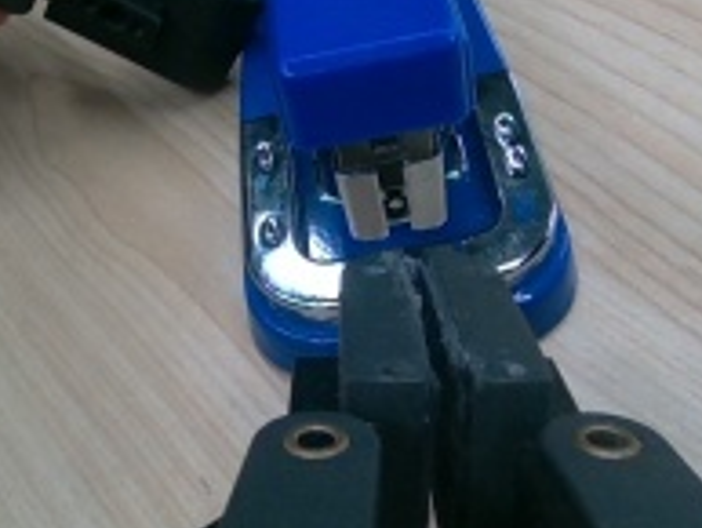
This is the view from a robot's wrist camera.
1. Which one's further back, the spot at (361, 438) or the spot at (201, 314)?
spot at (201, 314)
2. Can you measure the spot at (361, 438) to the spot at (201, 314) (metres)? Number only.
0.087
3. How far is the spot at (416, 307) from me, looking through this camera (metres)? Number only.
0.089
